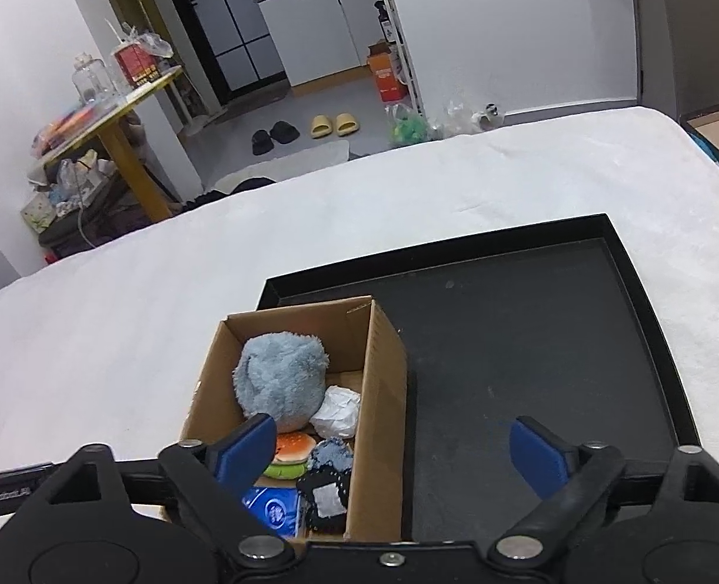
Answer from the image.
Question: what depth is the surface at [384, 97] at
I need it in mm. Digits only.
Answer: 2008

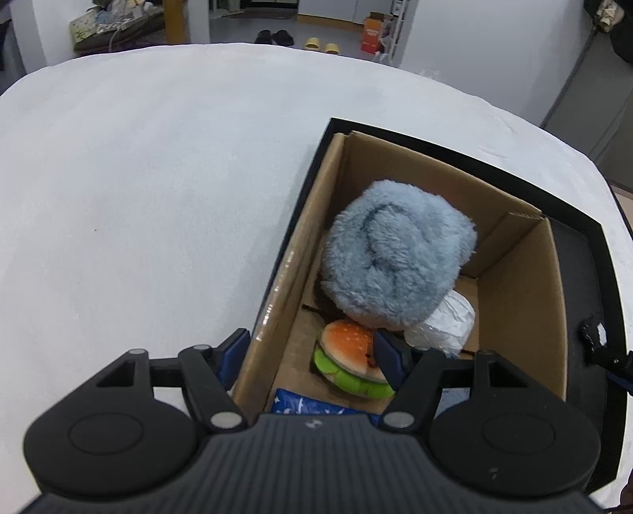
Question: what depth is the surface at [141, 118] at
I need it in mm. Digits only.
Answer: 306

